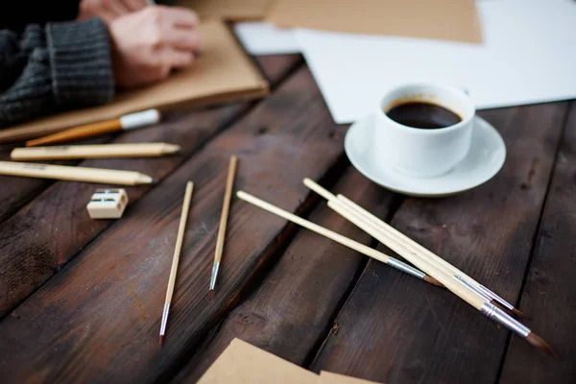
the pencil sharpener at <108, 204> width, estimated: 0.025 m
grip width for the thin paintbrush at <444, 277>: 0.007 m
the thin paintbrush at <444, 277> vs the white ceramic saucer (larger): the thin paintbrush
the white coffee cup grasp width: 0.078 m
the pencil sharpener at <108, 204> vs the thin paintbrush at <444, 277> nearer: the thin paintbrush
